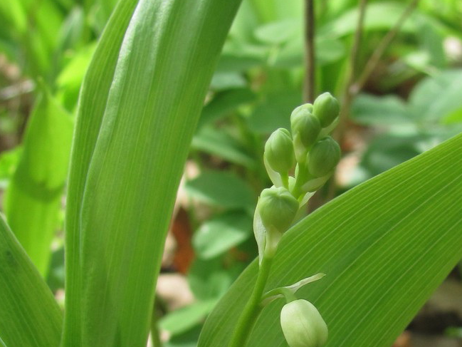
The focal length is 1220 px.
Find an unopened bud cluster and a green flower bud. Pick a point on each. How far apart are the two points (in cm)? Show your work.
Unopened bud cluster: pixel (290, 196), depth ≈ 21.2 cm
Green flower bud: pixel (273, 217), depth ≈ 21.2 cm
Offset in the image plane ≈ 0.5 cm
Depth offset = 21.2 − 21.2 = 0.0 cm
Straight-line distance = √(offset in the image plane² + depth offset²) = √(0.5² + 0.0²) = 0.5 cm
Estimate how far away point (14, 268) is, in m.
0.27
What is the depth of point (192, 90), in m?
0.27
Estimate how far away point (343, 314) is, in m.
0.26
